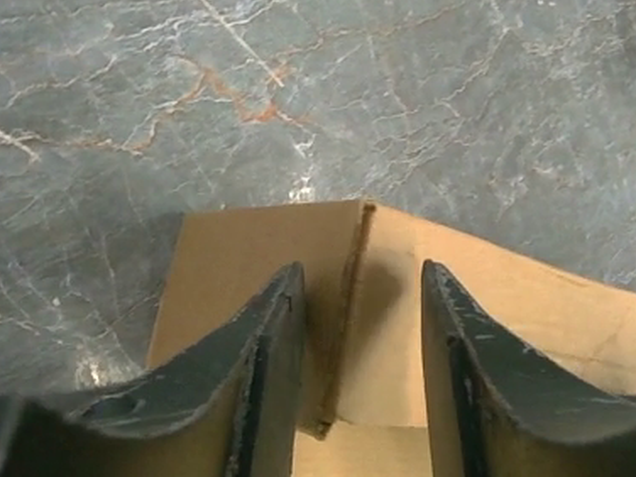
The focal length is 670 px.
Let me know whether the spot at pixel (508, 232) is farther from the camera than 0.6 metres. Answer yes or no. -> No
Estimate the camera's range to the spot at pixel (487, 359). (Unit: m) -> Approx. 0.090 metres
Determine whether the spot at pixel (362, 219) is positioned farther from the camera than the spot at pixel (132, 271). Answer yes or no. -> No
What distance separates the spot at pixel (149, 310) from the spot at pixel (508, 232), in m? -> Approx. 0.182 metres
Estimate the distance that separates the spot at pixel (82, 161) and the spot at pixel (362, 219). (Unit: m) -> Approx. 0.095 metres
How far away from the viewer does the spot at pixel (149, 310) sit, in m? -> Approx. 0.212 metres
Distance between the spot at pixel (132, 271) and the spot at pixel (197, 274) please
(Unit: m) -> Approx. 0.022 metres
